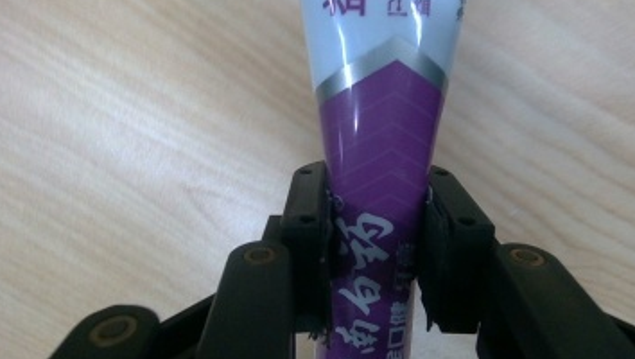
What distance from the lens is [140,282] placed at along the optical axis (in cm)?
16.0

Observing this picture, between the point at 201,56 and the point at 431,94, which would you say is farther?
the point at 201,56

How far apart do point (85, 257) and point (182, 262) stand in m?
0.039

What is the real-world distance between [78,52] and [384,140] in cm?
13.1

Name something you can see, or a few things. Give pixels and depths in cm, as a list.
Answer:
- purple tube (381, 142): 7.8 cm

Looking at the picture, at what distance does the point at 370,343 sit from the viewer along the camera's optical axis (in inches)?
3.63

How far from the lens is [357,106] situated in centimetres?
7.6

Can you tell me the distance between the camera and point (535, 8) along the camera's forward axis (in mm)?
142

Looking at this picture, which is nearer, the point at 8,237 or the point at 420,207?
the point at 420,207

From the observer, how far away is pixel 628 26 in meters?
0.142

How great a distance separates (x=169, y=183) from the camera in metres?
0.154

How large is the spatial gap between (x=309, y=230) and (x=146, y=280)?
4.47 inches

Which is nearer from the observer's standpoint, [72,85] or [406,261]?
[406,261]

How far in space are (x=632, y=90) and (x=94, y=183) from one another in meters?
0.212

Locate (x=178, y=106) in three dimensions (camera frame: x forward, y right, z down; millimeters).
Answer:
(150, -53, -28)

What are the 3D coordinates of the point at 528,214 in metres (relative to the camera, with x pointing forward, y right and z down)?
(0.153, 0.085, 0.014)

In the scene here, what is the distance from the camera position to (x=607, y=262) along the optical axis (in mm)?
155

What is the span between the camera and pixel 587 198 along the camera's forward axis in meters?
0.151
